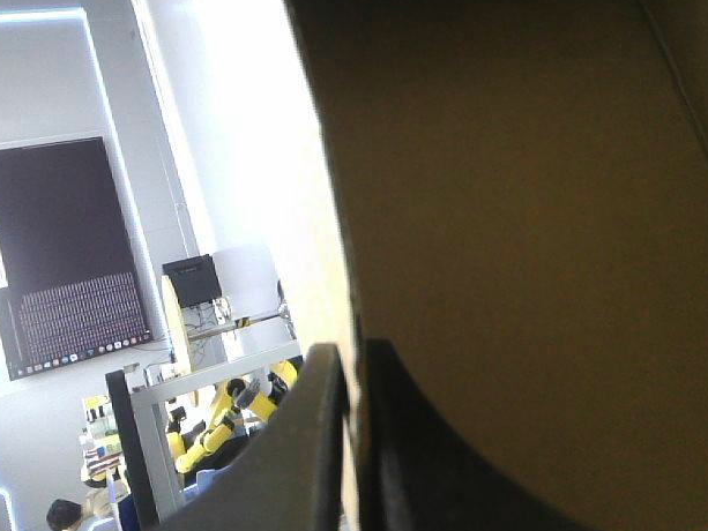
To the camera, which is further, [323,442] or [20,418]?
[20,418]

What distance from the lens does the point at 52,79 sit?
4200 mm

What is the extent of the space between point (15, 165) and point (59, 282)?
89.1 centimetres

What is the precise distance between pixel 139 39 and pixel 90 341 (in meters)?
2.383

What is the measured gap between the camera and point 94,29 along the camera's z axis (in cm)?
433.8

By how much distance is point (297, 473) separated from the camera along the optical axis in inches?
2.86

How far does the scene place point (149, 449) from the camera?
2220 millimetres

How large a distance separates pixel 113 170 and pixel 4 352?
1.512 meters

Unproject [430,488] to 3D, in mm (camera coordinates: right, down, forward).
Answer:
(9, 26, 69)

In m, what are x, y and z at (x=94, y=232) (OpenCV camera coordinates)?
(-1.956, -0.251, 4.304)

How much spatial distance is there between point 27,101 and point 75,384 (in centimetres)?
211.4

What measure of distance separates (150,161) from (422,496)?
15.807 ft

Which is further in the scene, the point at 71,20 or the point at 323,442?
the point at 71,20

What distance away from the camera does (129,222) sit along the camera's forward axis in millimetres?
4461

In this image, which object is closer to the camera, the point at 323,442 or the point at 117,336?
the point at 323,442

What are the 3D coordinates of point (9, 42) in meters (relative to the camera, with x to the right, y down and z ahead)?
(-2.499, -1.627, 4.084)

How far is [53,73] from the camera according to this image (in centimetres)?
420.0

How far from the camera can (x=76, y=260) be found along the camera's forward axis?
4250 millimetres

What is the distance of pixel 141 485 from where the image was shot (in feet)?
7.201

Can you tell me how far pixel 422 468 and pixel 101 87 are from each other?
4920 mm

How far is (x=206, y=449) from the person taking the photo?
4.855 m
